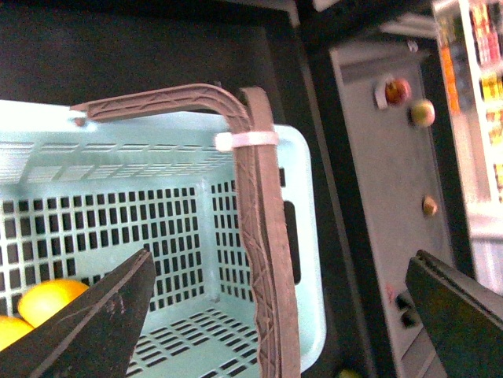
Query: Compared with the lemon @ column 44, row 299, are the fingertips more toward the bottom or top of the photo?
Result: Top.
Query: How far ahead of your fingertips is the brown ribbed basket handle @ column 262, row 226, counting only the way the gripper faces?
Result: 6.8 cm.
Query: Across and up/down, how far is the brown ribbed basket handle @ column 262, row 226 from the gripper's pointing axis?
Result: Left by 0.2 cm and down by 3.6 cm.
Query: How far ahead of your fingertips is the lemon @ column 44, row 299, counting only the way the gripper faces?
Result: 15.2 cm.
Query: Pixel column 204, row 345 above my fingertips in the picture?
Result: No.
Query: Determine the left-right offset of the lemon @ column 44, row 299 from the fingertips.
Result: Left by 22.8 cm.
